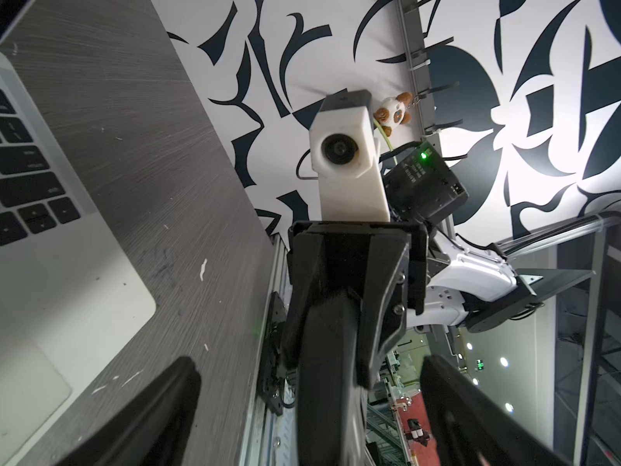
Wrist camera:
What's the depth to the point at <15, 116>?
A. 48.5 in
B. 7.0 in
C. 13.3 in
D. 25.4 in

B

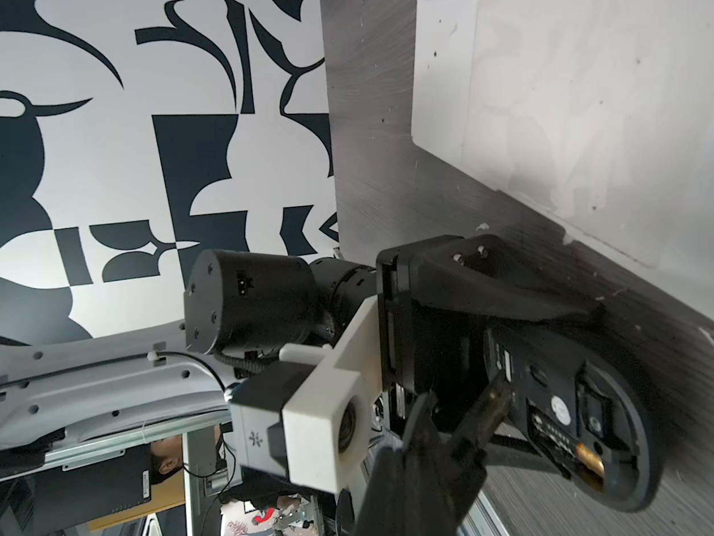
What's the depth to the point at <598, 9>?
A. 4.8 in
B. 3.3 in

A

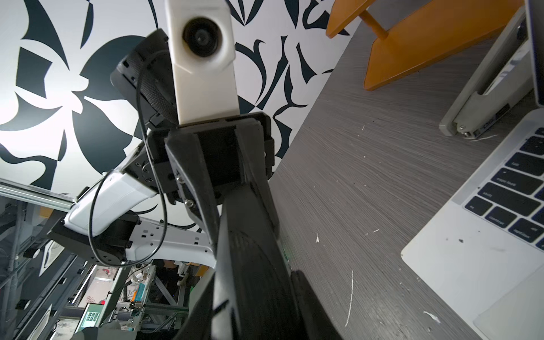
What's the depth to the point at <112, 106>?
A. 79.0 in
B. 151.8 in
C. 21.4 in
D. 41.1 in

C

